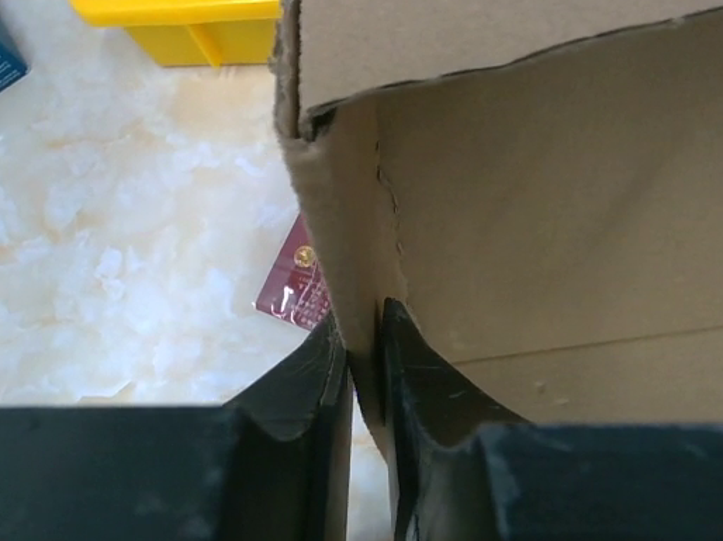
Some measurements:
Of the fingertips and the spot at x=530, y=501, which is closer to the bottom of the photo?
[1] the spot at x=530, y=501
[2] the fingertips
[1]

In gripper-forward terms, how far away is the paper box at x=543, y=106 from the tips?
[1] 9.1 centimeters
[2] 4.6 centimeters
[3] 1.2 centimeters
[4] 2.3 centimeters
[2]

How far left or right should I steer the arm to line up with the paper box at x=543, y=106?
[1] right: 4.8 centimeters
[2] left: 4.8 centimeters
[1]

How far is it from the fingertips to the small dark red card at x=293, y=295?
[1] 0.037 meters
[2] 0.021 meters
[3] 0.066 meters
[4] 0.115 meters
[4]

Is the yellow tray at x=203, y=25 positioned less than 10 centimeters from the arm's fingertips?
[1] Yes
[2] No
[2]

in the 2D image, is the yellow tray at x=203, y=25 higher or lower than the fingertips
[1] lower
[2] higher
[2]

